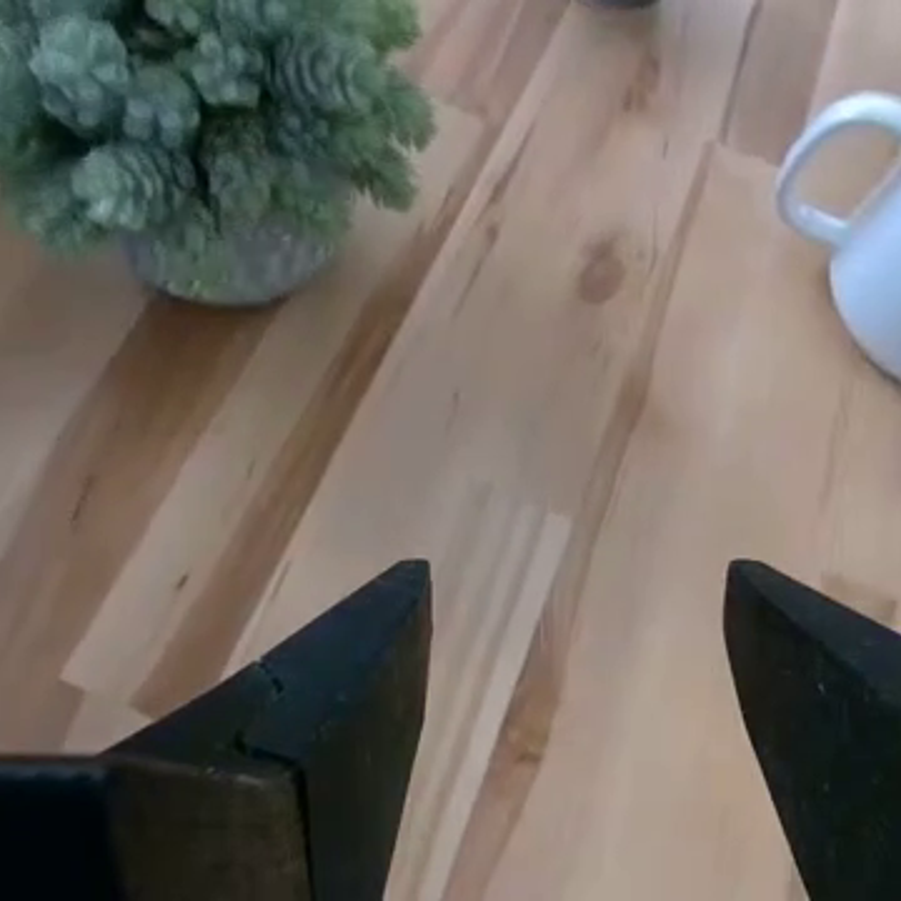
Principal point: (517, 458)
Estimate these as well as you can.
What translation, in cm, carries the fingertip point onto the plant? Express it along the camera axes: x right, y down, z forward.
(-9.6, -10.3, 9.1)
